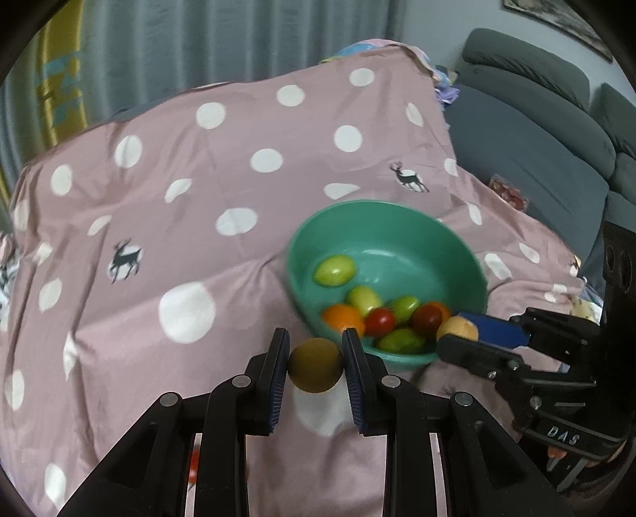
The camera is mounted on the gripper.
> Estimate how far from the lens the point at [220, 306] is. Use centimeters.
26.0 cm
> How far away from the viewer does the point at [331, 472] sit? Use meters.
0.148 m
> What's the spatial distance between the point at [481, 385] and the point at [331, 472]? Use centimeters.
18.3 cm
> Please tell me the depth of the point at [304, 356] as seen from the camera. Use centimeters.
10.5 cm
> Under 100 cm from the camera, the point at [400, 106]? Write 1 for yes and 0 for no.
1
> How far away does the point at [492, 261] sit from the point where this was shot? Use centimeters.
36.4 cm
